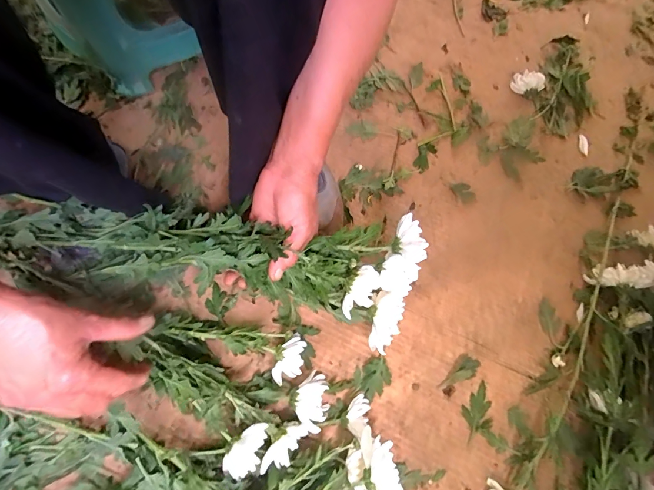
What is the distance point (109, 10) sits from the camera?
458mm

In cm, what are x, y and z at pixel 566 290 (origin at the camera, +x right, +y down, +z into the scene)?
(30.9, 5.8, 46.3)

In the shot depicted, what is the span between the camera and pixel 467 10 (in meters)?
0.619

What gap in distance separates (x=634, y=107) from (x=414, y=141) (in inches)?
13.80

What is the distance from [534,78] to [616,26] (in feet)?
0.723

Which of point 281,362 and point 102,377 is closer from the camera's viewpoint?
point 102,377

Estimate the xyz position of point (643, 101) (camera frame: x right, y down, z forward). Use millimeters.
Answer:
(493, -223, 534)

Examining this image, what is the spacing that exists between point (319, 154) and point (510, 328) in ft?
1.033

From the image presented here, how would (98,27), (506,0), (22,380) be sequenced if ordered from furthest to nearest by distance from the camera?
(506,0), (98,27), (22,380)

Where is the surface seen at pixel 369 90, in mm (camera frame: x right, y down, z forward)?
(68, -243, 560)

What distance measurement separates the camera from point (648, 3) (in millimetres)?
613

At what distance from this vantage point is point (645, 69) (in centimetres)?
55.8

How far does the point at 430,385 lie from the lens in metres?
0.432

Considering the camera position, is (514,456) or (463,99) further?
(463,99)

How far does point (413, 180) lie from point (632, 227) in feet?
0.989

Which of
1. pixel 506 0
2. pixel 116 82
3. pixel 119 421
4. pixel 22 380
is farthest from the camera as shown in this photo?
pixel 506 0

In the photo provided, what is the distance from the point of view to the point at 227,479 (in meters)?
0.369

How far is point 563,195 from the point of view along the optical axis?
0.504 metres

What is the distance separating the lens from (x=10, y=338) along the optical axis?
30.5cm

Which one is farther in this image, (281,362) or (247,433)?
(281,362)

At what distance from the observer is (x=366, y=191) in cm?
50.7

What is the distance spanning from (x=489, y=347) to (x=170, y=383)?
357 millimetres

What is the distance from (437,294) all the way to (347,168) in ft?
0.692
